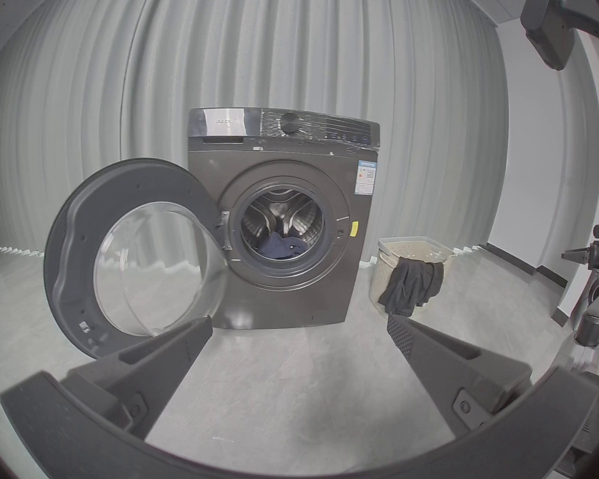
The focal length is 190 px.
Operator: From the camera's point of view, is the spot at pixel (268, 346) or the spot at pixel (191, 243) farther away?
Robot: The spot at pixel (268, 346).
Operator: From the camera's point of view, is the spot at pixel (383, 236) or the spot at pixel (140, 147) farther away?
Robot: The spot at pixel (383, 236).
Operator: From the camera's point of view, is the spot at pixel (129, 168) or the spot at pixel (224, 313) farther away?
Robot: The spot at pixel (224, 313).
